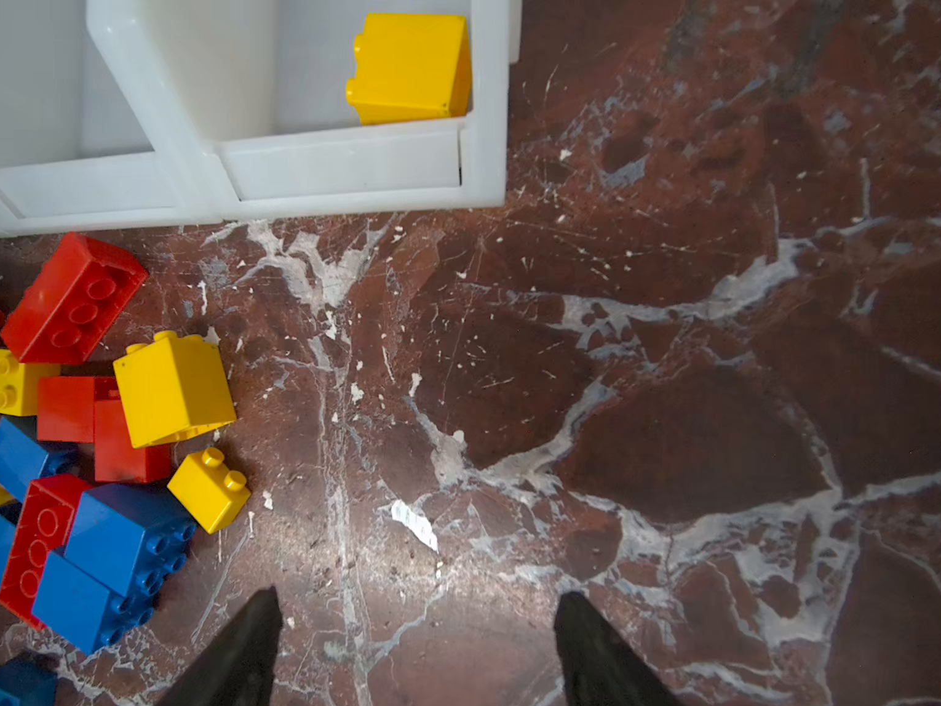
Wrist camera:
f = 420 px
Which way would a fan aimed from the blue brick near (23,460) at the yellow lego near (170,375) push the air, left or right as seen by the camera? Right.
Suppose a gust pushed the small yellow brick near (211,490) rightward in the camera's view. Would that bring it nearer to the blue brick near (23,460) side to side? No.
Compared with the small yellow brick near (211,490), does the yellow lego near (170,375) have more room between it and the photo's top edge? No.
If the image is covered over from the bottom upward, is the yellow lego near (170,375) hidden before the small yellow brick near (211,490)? No.
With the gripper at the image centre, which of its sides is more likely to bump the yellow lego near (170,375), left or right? Left.
